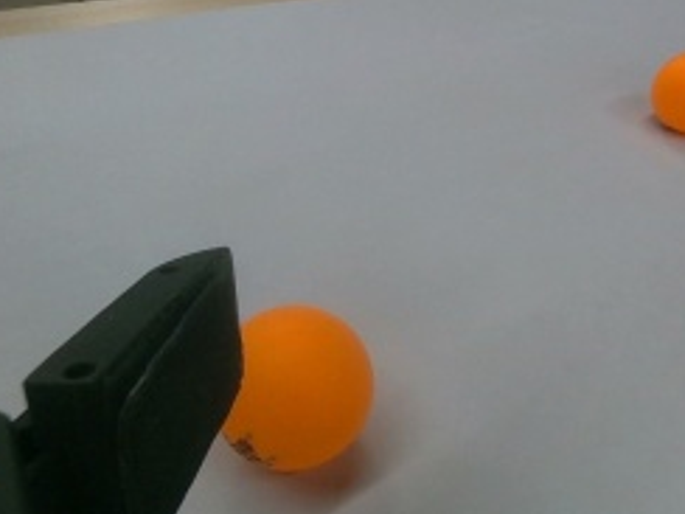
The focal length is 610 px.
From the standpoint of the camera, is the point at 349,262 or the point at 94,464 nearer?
the point at 94,464

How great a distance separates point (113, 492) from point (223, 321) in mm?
30

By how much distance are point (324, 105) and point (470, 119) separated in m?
0.073

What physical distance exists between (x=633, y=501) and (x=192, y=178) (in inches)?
7.76

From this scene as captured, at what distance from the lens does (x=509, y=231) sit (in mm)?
234

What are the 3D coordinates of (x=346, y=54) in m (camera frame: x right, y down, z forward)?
(0.003, -0.116, 0.348)

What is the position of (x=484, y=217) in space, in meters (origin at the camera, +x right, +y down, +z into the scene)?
(0.057, -0.016, 0.241)

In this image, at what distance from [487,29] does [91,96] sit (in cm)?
23.9

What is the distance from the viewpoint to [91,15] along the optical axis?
428 mm

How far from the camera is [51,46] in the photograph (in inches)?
13.44

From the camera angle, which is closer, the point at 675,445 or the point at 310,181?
the point at 675,445

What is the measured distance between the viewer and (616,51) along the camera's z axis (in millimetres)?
370

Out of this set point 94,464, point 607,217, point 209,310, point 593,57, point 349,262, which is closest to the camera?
point 94,464

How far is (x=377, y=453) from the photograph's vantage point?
0.164 meters

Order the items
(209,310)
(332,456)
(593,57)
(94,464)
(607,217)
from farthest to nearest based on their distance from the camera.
(593,57) > (607,217) > (332,456) > (209,310) > (94,464)

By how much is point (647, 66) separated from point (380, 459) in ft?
1.030

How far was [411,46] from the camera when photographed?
1.186 ft

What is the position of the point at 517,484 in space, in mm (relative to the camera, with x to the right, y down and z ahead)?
(46, 60, 157)

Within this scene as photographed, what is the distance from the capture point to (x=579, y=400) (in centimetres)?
17.6

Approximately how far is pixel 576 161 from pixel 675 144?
0.060m

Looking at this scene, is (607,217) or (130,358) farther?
(607,217)

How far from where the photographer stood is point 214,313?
0.302 feet

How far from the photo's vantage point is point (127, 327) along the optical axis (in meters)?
0.077
